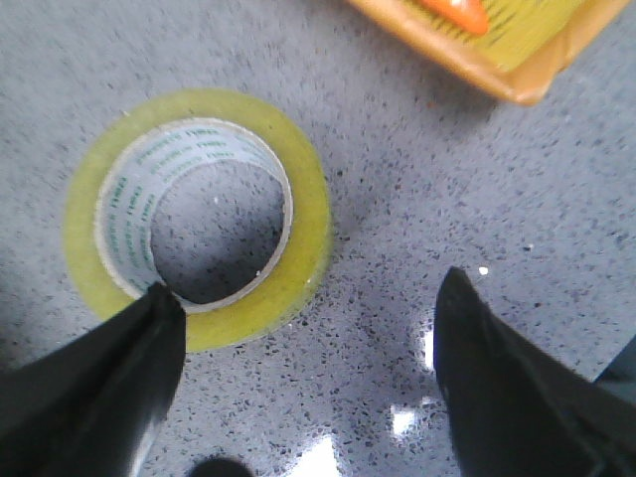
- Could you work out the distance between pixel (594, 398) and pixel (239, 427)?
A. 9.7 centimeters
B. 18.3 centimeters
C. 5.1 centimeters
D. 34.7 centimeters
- B
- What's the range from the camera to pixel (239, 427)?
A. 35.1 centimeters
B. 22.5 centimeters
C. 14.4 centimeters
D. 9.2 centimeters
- B
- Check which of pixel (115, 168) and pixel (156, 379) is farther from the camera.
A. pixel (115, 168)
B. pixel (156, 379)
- A
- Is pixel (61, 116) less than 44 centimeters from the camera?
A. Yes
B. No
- A
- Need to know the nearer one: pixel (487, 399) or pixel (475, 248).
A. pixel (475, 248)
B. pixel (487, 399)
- B
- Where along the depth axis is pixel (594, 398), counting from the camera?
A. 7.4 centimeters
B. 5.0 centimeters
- A
